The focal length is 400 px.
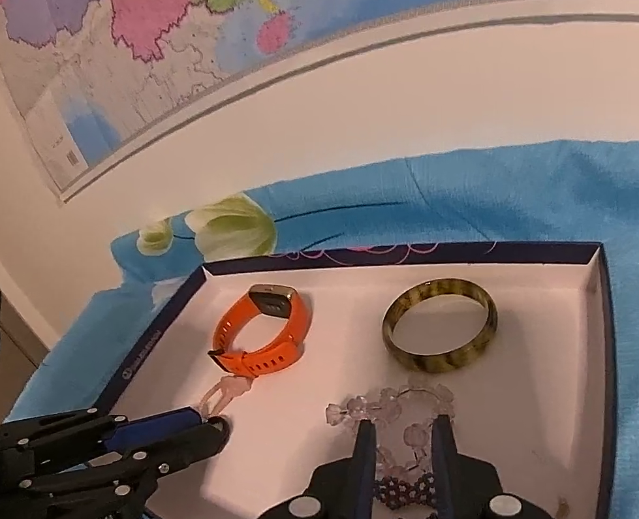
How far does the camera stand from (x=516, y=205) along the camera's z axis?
0.833 ft

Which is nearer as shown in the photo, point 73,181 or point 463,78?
point 463,78

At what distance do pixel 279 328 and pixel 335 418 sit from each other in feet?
0.302

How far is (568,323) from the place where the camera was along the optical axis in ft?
0.549

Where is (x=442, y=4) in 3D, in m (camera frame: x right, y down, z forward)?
(0.070, -0.177, 0.222)

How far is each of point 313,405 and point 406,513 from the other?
0.080 m

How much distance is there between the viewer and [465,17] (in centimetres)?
22.1

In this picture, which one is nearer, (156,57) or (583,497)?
(583,497)

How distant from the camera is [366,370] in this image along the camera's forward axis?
0.200 meters

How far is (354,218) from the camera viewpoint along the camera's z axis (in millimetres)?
327

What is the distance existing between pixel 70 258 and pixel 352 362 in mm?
723

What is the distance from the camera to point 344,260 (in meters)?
0.256

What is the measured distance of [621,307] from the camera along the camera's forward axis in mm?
157

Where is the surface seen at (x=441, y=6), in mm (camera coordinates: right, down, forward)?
(70, -176, 223)

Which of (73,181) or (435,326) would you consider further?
(73,181)

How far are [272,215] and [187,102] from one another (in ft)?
0.485

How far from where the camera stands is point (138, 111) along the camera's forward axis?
0.394 meters

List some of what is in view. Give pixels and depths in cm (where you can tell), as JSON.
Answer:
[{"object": "maroon bracelet", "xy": [403, 512]}, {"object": "clear bead bracelet", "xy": [393, 404]}, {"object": "bangle", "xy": [440, 326]}, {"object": "tray", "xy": [589, 378], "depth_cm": 13.8}]
